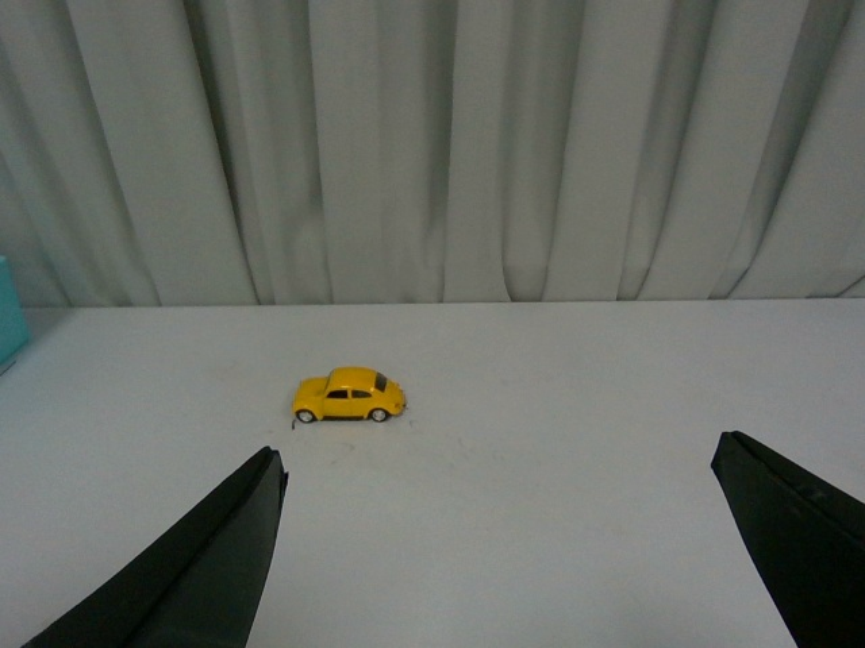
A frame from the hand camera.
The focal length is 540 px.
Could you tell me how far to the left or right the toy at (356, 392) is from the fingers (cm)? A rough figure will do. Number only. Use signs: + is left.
+8
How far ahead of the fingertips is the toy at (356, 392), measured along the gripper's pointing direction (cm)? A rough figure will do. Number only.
30
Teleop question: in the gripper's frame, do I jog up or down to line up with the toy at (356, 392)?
down
